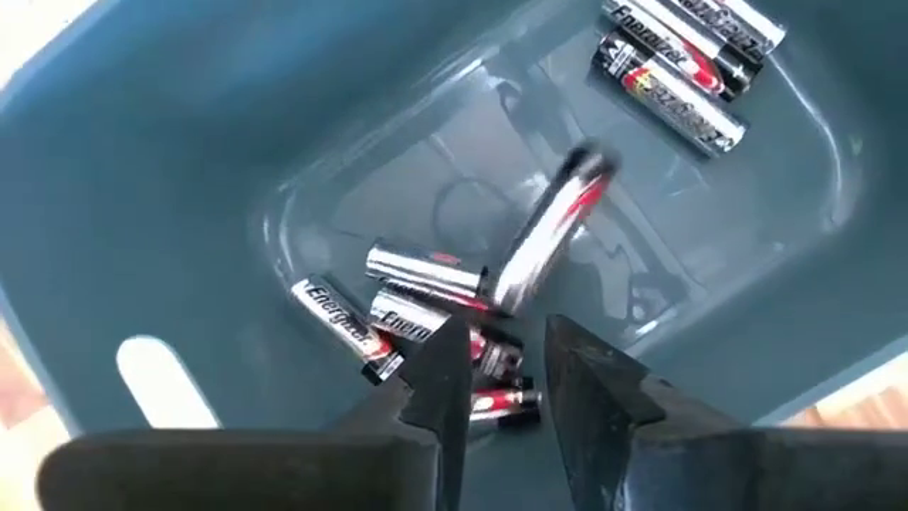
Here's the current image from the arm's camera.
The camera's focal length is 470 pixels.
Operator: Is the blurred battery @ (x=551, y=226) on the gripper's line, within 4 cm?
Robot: Yes
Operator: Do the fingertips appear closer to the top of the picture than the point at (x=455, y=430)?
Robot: Yes
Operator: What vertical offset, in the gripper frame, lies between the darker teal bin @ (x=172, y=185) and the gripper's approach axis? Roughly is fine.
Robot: Up 3 cm
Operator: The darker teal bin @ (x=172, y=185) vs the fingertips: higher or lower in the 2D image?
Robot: Higher
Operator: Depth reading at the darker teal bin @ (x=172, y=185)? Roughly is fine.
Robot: 12 cm
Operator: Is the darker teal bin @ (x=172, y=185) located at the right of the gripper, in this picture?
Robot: No
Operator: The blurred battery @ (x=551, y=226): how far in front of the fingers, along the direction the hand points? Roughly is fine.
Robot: 3 cm
